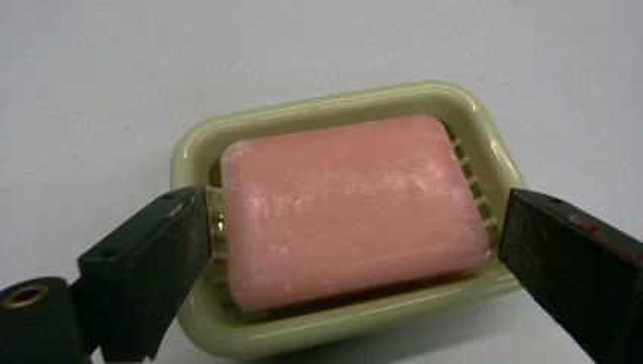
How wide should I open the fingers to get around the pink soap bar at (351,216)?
Around 5.0 centimeters, I'd say.
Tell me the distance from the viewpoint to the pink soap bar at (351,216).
Depth: 9.6 centimeters.
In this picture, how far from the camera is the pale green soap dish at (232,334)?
Its depth is about 9.4 centimeters.
